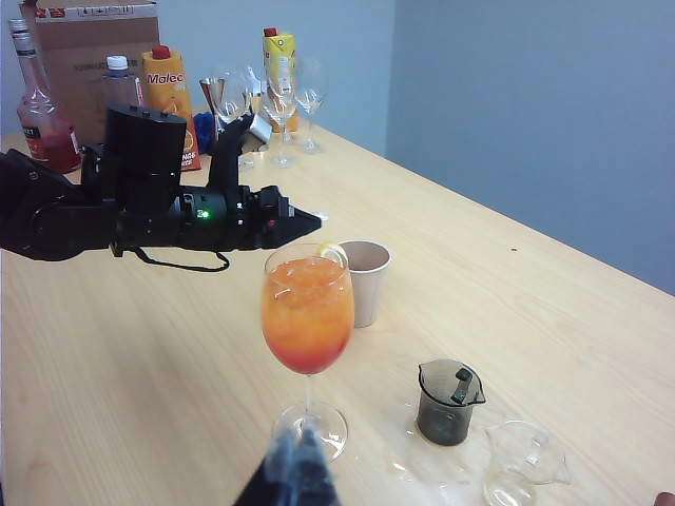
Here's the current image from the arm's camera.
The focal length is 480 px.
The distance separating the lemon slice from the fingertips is 30.4 cm.
